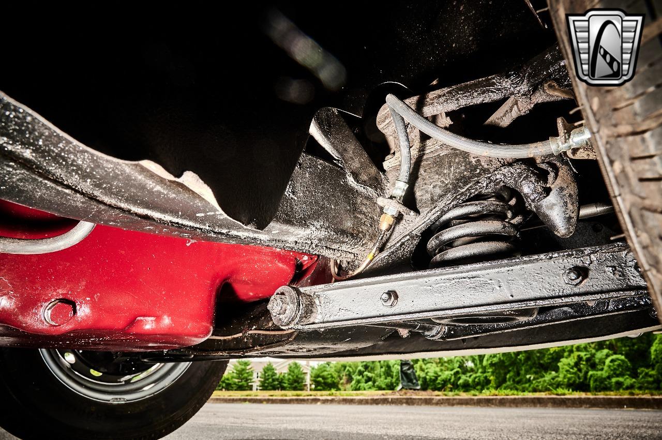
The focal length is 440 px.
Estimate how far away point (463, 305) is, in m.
0.49
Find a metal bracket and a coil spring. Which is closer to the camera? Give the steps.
Metal bracket: at (462, 288), depth ≈ 49.4 cm
Coil spring: at (476, 229), depth ≈ 56.8 cm
Depths: 49.4 < 56.8
Closer to the camera: metal bracket
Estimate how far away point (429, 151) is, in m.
0.57
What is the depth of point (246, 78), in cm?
41.5
